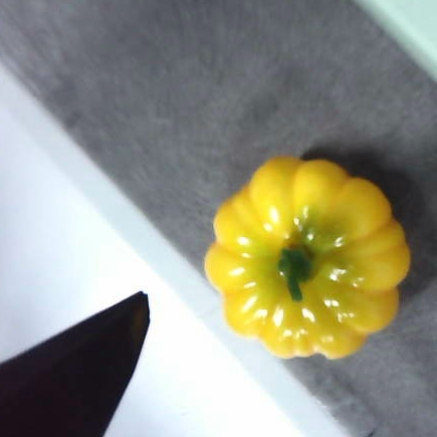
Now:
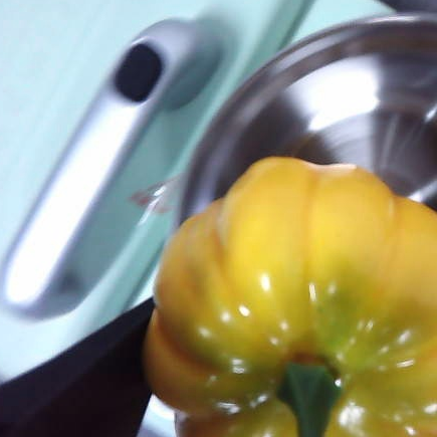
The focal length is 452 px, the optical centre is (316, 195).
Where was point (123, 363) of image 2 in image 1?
on the gripper
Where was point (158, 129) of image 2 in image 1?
out of view
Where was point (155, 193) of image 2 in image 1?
out of view
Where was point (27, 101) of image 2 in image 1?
out of view
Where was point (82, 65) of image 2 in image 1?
out of view
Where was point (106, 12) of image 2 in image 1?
out of view
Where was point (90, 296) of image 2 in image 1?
out of view
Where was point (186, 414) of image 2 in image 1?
moved
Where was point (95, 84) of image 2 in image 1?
out of view
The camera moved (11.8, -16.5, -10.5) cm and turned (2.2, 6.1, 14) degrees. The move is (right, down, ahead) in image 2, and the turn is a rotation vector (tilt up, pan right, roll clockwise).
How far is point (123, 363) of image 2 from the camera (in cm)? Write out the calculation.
In image 1: it moves with the camera, so can't triangulate
Depth ≈ 9.5 cm
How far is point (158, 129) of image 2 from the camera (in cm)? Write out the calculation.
In image 1: out of view, so can't triangulate
Depth ≈ 19.7 cm
